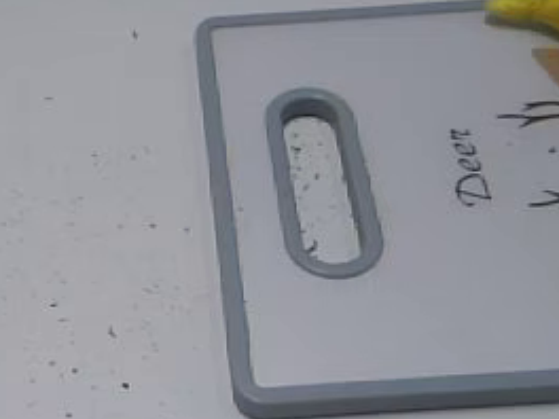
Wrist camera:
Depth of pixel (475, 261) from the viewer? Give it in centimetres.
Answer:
42.2 centimetres
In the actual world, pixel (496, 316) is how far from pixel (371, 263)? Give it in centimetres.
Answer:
5.2 centimetres
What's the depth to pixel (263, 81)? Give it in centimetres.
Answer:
49.5 centimetres
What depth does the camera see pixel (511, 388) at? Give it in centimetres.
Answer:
38.1 centimetres
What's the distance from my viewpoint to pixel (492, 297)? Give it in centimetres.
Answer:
41.0 centimetres
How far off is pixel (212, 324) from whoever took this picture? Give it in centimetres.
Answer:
40.3 centimetres
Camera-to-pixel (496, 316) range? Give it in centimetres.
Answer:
40.4 centimetres
